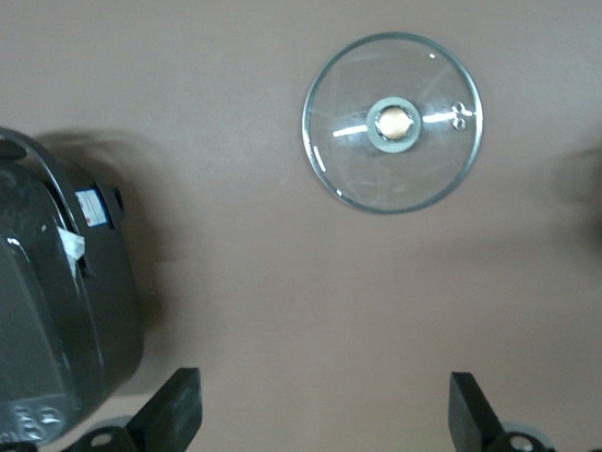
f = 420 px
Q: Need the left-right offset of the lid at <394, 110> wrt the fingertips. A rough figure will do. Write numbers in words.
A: Six centimetres right
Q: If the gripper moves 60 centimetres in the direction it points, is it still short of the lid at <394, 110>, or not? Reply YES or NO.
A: NO
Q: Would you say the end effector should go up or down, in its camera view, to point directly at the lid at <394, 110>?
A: Up
